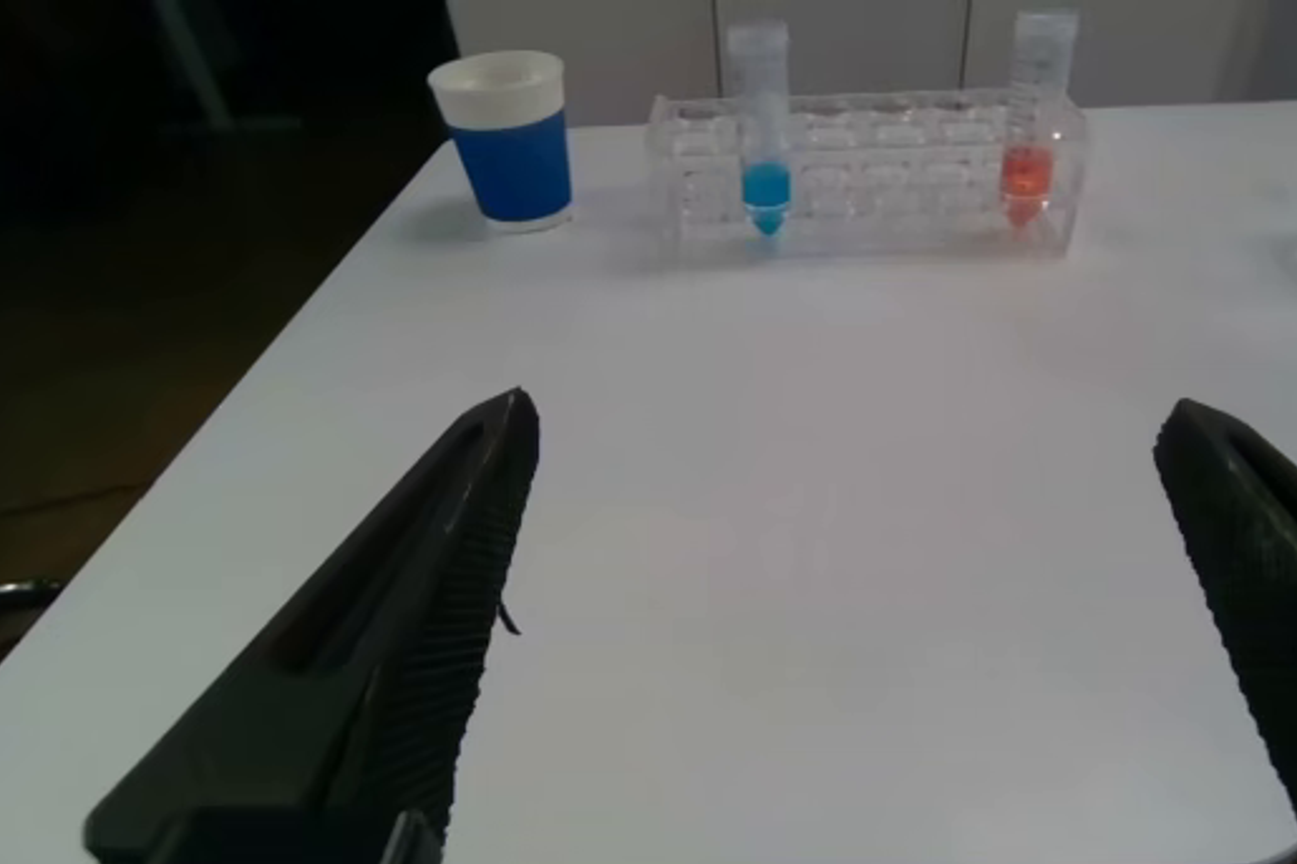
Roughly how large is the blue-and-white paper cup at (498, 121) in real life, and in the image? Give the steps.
Actual size ≈ 10.5 cm
Edges: (494, 54), (506, 228)
Apparent size = √((506 − 494)² + (228 − 54)²) = 174 px
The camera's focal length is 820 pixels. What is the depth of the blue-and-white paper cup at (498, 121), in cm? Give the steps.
Depth = focal length × actual size ÷ apparent size = 820 × 10.5 ÷ 174 = 49.5 cm
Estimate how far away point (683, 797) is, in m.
0.235
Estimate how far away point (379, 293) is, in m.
0.465
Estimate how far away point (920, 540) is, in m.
0.307
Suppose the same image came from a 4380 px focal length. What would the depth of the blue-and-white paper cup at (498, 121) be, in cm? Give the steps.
Depth = focal length × actual size ÷ apparent size = 4380 × 10.5 ÷ 174 = 264.3 cm
